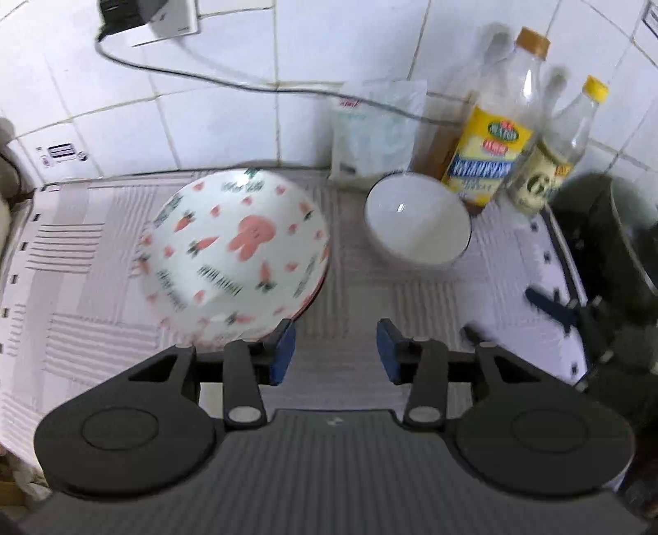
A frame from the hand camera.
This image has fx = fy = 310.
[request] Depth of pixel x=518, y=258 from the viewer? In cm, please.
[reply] 36.5 centimeters
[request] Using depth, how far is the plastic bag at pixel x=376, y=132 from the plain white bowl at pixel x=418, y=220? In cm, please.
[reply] 11.2 centimeters
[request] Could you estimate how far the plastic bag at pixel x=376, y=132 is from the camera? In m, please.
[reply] 0.313 meters
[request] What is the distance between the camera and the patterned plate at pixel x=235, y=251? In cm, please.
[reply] 30.7 centimeters
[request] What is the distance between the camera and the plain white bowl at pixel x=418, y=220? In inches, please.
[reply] 13.7 inches
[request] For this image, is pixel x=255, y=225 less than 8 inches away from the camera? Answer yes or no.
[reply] No
